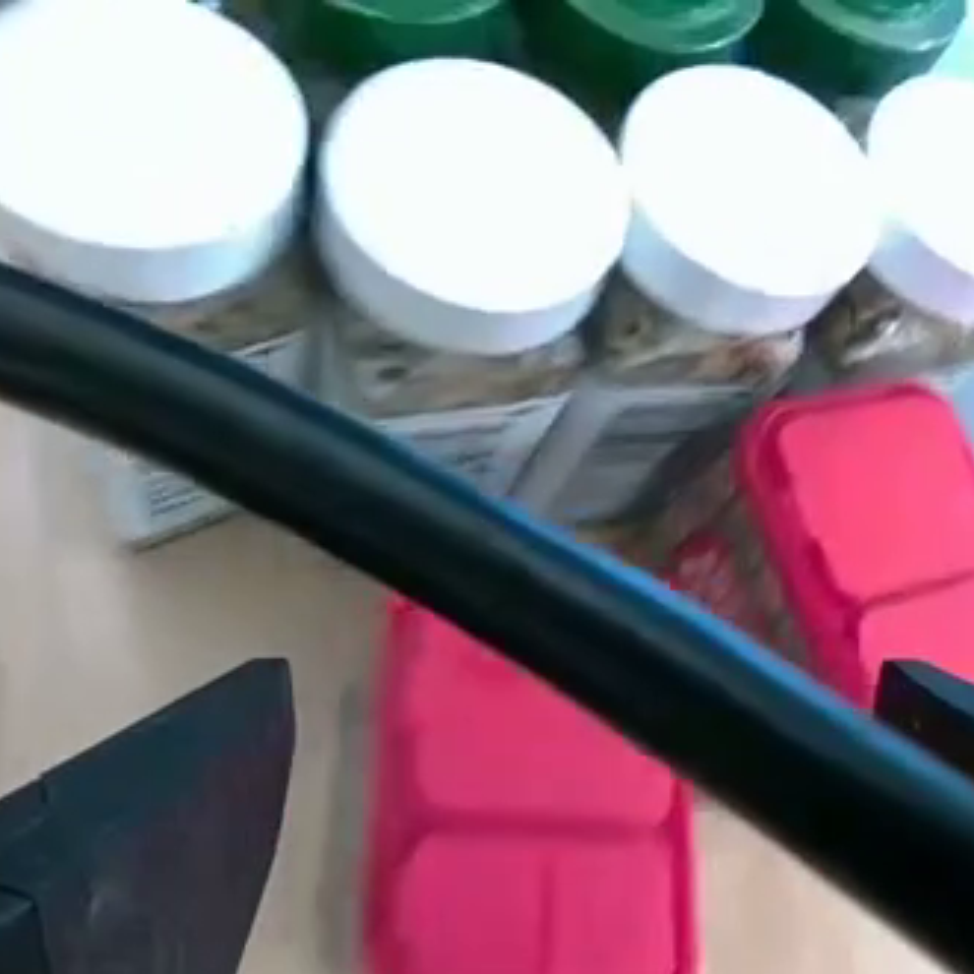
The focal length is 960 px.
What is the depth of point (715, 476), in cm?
18.7
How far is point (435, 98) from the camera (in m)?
0.140
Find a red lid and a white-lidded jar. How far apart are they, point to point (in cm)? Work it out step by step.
Red lid: pixel (889, 544), depth ≈ 16.4 cm
White-lidded jar: pixel (470, 187), depth ≈ 13.6 cm
Offset in the image plane ≈ 8.8 cm
Depth offset = 16.4 − 13.6 = 2.8 cm
Straight-line distance = √(offset in the image plane² + depth offset²) = √(8.8² + 2.8²) = 9.2 cm
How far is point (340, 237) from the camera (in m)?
0.132
